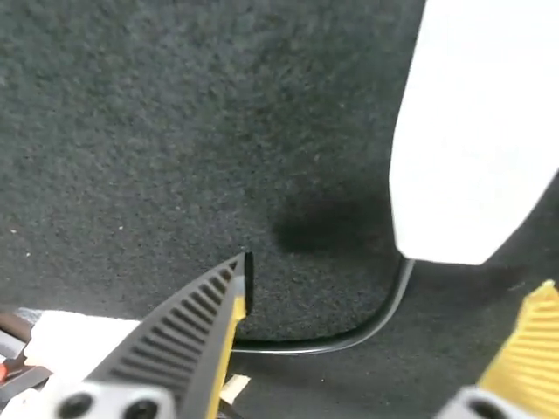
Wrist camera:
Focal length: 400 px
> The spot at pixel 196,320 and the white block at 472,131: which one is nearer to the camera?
The white block at 472,131
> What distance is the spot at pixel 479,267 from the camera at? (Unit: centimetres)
12.0 centimetres
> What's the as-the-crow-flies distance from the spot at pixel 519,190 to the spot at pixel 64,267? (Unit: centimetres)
16.3 centimetres
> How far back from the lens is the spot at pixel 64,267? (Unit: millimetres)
165 millimetres
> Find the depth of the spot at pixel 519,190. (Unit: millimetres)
68 millimetres
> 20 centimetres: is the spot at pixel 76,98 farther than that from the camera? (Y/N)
N
